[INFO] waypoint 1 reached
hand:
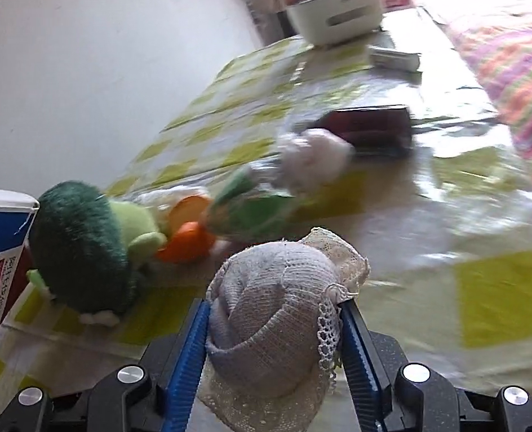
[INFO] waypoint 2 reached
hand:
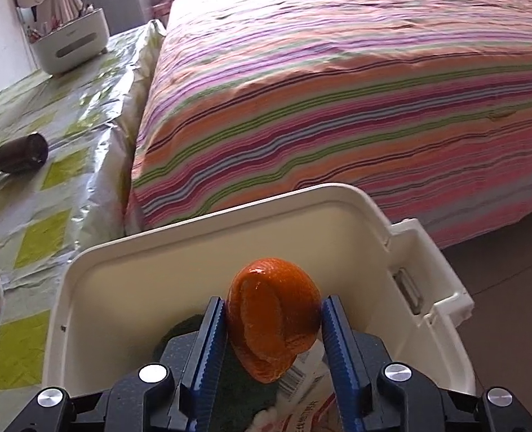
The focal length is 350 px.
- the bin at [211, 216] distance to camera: 8.6 inches
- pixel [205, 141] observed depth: 14.4 inches
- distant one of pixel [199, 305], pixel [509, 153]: Pixel [509, 153]
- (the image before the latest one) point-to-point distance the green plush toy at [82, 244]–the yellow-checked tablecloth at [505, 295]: 10.1 inches
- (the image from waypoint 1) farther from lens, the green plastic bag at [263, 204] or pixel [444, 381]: The green plastic bag at [263, 204]
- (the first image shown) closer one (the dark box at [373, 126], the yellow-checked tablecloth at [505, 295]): The yellow-checked tablecloth
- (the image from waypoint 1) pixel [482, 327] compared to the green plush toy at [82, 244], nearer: Pixel [482, 327]
